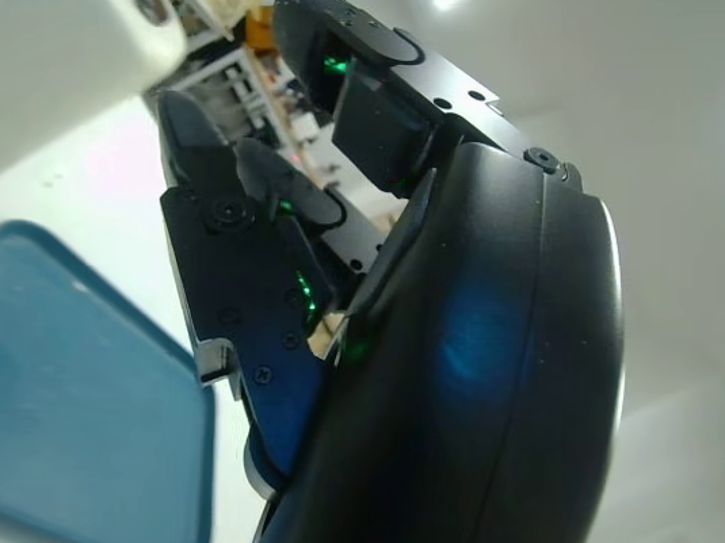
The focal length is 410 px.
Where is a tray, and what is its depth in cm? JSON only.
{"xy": [34, 406], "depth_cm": 23.2}
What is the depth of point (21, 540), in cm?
19.1
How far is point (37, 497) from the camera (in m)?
0.210
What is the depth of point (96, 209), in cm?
37.8
